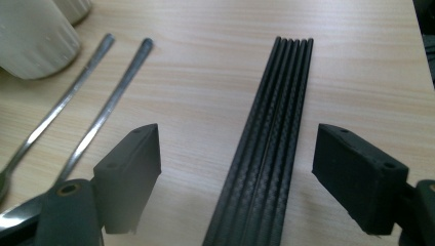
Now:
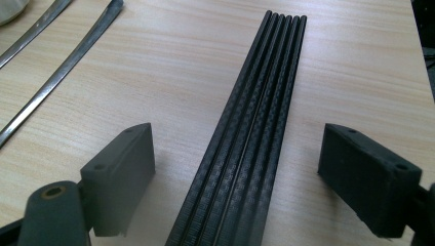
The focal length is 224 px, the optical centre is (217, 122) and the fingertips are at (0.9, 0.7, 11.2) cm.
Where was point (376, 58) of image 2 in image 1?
[381, 73]
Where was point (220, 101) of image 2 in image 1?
[239, 123]
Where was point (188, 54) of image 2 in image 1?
[209, 83]
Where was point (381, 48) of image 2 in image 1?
[386, 62]
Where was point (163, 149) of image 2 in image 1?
[195, 166]
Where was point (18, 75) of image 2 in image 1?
[77, 111]
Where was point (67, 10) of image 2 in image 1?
[108, 53]
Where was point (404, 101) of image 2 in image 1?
[409, 112]
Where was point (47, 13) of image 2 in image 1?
[94, 57]
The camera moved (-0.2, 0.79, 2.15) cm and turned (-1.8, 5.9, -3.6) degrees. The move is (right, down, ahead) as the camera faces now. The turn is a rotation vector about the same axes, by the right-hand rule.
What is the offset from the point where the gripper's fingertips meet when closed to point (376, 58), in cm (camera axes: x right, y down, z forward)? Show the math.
In image 1: (381, 73)
Lens distortion: small
Corrected for the turn = (381, 73) rotated by (1.8, -5.9, 3.6) degrees = (352, 78)
Disparity in x = 352 - 376 = -24 px
Pixels from centre = 352 - 217 = 135 px
Depth = (focal length * move right - pixels from centre * move ahead) / disparity = (224 * (-0.2) - 135 * 2.15) / (-24) = (-44.8 - 290.25) / (-24) = -335.05 / (-24) = 14.0 cm
Right of the camera ≈ 10.1 cm
Down from the camera ≈ -4.0 cm
Offset = (right, down, depth) - fingertips = (10.1, -4.0, 14.0) - (0.9, 0.7, 11.2) = (9.2, -4.7, 2.8) cm
Would the fingertips close on that exact spot? no
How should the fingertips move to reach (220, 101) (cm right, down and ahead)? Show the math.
In image 1: (239, 123)
Lens distortion: small
Corrected for the turn = (239, 123) rotated by (1.8, -5.9, 3.6) degrees = (216, 117)
Disparity in y = 117 - 101 = 16 px
Pixels from centre = 117 - 122 = -5 px
Depth = (focal length * move down - pixels from centre * move ahead) / disparity = (224 * 0.79 - (-5) * 2.15) / 16 = (176.96 - (-10.75)) / 16 = 187.71 / 16 = 11.7 cm
Right of the camera = (x - centre x) * depth / focal length = (220 - 217) * 11.7 / 224 = 0.2 cm
Down from the camera = (y - centre y) * depth / focal length = (101 - 122) * 11.7 / 224 = -1.1 cm
Offset = (right, down, depth) - fingertips = (0.2, -1.1, 11.7) - (0.9, 0.7, 11.2) = (-0.7, -1.8, 0.5) cm
Would the fingertips close on that exact spot? maybe
